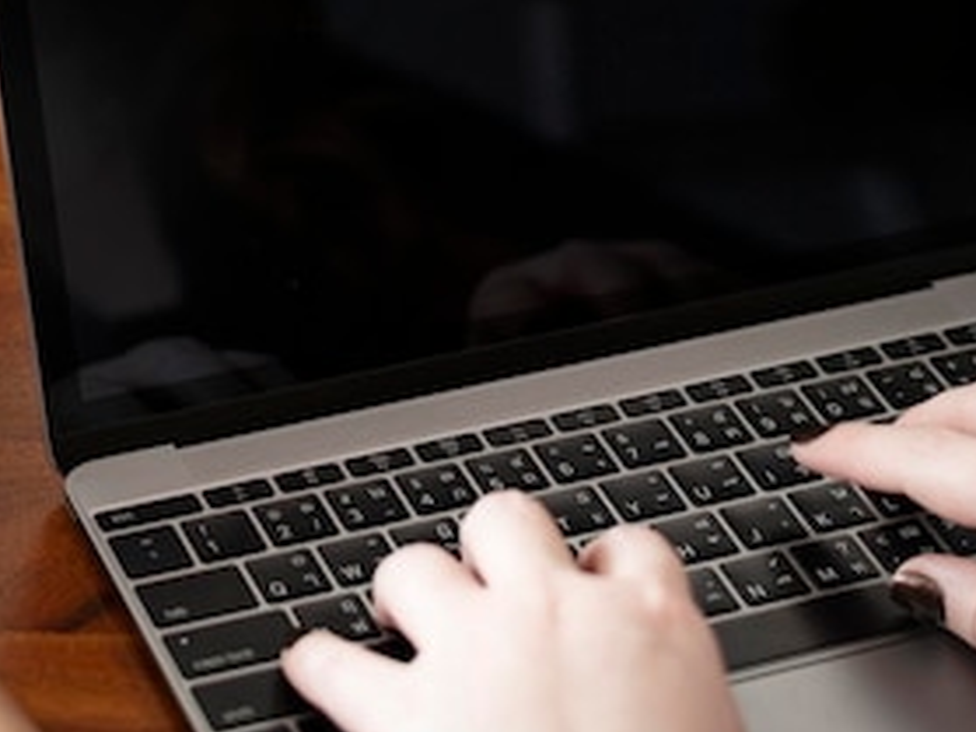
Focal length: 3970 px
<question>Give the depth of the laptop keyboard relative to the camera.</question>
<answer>100.2 cm</answer>
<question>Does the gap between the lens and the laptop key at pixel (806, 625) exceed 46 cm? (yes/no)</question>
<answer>yes</answer>
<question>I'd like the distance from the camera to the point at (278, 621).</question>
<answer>95.8 cm</answer>
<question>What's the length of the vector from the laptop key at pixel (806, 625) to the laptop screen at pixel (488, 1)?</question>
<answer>17.9 cm</answer>
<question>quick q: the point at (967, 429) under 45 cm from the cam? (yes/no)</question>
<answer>no</answer>
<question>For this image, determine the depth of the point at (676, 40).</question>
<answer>104.2 cm</answer>
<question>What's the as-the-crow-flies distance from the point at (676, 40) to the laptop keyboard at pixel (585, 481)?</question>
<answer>12.2 cm</answer>
